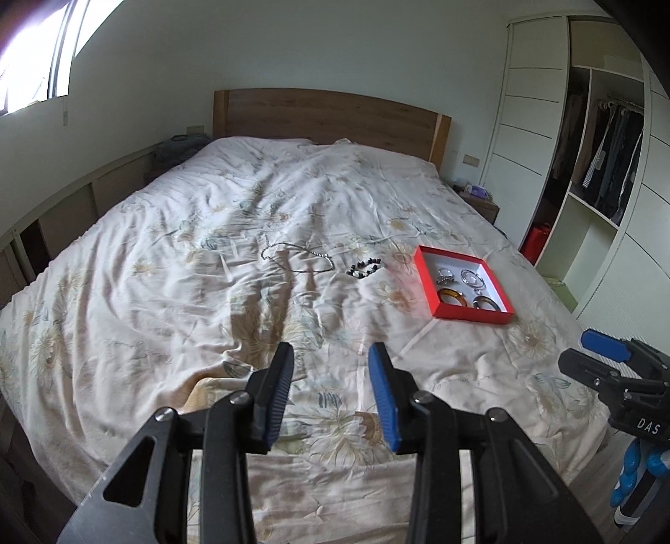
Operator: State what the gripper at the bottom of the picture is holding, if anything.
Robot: Nothing; its jaws are empty.
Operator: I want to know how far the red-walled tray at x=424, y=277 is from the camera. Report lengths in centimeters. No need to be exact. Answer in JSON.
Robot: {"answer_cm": 54}
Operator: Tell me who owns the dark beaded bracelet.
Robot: Can't tell from the photo.
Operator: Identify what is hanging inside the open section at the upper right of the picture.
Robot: Clothes are hanging there in a wardrobe.
